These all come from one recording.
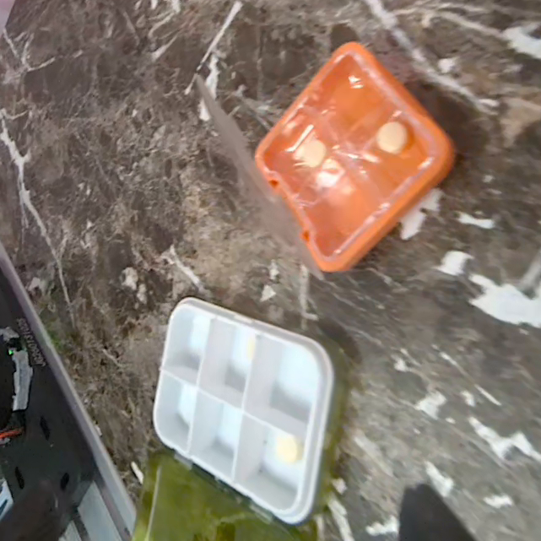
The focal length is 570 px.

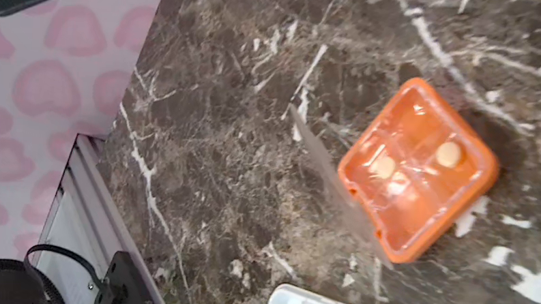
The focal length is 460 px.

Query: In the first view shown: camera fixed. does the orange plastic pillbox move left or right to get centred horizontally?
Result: left
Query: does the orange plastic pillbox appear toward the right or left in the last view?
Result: right
